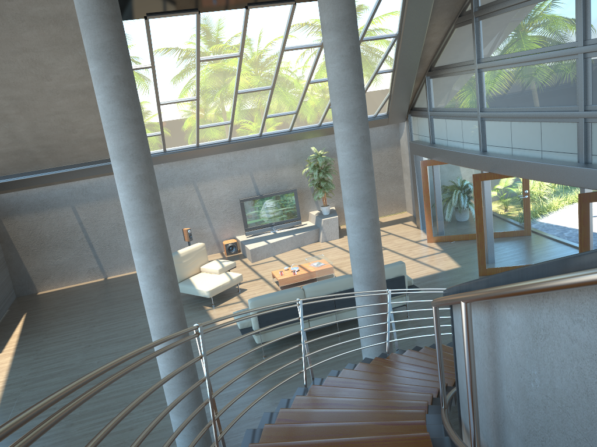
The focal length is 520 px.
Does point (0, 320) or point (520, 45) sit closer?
point (520, 45)

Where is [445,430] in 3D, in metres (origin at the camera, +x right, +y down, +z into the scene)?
(0.82, 1.17, 2.90)

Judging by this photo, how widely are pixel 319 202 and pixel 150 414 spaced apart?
28.6 ft

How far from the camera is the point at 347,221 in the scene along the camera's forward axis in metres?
5.81

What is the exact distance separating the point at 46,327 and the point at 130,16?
654cm

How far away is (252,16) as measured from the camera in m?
8.20

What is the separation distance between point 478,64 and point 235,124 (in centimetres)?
524

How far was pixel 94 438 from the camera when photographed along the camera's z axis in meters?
1.23

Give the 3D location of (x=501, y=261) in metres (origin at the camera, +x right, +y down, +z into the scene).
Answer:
(3.82, 0.72, 9.75)

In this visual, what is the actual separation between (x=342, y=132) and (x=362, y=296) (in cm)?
175

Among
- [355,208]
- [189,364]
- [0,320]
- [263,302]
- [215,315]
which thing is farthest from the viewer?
[0,320]

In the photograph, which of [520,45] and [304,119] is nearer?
[520,45]

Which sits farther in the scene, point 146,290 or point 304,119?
point 304,119

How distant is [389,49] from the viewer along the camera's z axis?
33.6ft

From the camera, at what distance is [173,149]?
39.3 ft

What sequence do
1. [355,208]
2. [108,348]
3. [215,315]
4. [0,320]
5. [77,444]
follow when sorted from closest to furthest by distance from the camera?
1. [355,208]
2. [77,444]
3. [108,348]
4. [215,315]
5. [0,320]

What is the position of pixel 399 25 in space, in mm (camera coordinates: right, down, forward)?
(1857, -3665, 9544)

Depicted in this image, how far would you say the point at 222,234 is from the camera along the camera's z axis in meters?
14.0

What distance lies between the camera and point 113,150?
192 inches

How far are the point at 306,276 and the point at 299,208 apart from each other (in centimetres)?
405

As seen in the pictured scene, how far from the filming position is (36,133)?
9.87 m

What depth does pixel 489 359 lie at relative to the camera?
6.91 ft

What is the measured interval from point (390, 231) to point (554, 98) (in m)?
6.36
